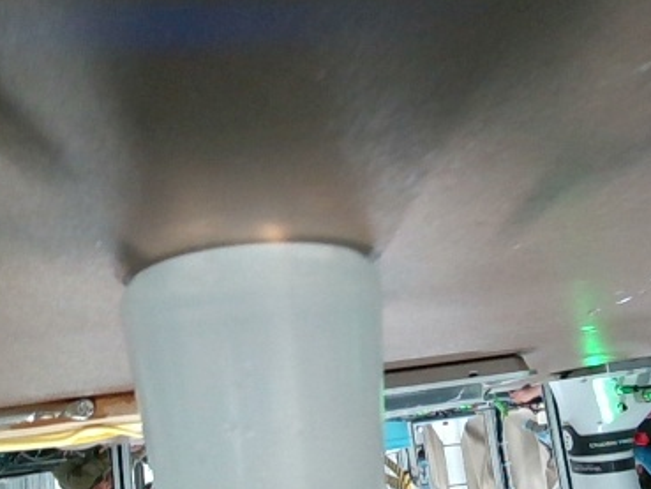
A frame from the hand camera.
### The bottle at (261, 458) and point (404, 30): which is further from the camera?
The bottle at (261, 458).

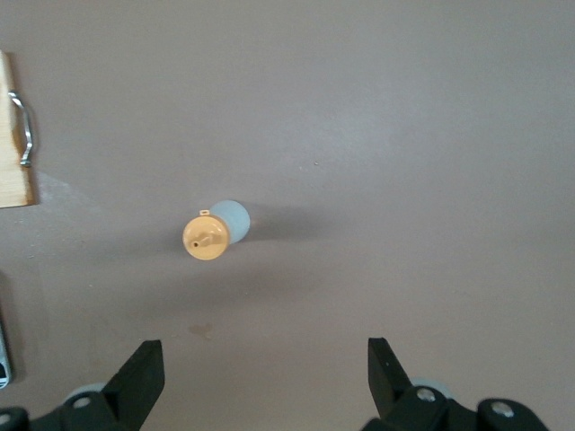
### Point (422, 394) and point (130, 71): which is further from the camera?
Point (130, 71).

